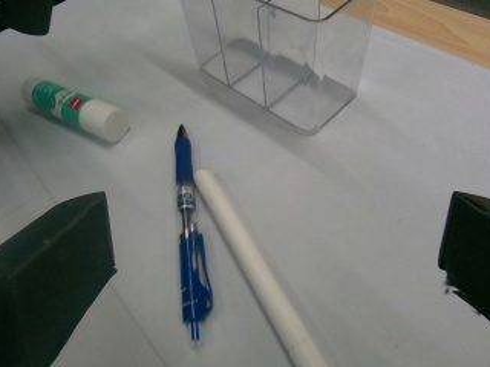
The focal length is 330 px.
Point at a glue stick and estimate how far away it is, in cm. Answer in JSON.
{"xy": [88, 113], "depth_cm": 24.0}
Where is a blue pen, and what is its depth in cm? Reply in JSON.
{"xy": [196, 285], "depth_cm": 17.4}
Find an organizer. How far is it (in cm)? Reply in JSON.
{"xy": [279, 48], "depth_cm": 19.8}
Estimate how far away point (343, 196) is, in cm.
20.5
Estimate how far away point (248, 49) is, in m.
0.222
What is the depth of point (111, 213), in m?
0.217
